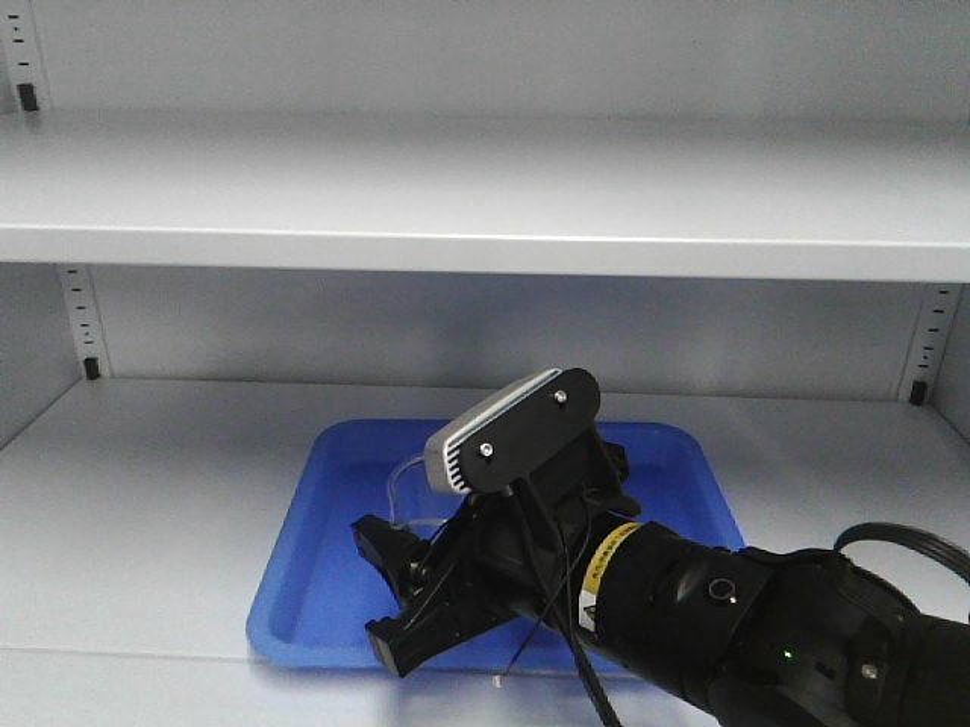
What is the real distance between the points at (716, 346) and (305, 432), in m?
0.428
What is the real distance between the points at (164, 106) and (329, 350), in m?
0.285
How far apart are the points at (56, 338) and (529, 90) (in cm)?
52.7
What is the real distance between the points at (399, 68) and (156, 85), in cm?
23.0
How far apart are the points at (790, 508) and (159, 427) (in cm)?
58.3
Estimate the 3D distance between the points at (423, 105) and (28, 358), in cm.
44.4
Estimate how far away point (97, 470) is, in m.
0.659
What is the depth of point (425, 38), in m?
0.670
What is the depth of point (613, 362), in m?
0.793
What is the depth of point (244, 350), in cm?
81.3
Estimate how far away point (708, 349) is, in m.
0.783
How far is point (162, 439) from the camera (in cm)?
70.4
